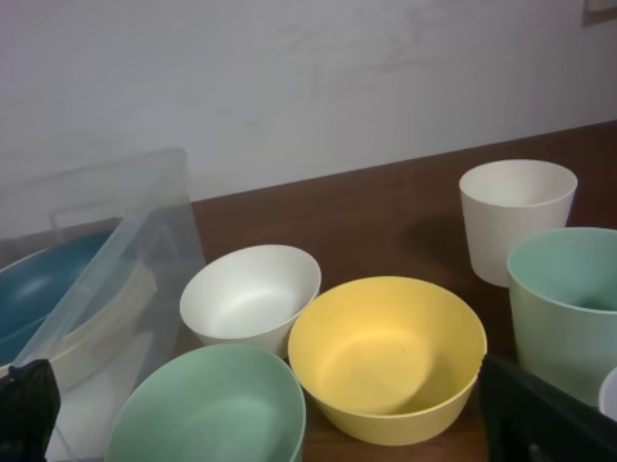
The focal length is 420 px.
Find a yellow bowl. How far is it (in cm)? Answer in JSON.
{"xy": [387, 338], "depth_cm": 31.7}
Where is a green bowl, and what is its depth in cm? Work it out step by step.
Location: (214, 411)
Edges: (126, 402), (304, 402)
Apparent span = 304 - 126 = 178 px
Physical span ≈ 11.4 cm
Distance from the camera = focal length · physical span / apparent span = 420 · 11.4 / 178 = 26.9 cm
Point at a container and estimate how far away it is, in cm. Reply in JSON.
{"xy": [122, 198], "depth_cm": 44.1}
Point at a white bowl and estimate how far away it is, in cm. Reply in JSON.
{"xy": [244, 297], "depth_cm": 40.1}
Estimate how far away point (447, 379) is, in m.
0.27
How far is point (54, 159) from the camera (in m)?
0.64
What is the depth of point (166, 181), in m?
0.37
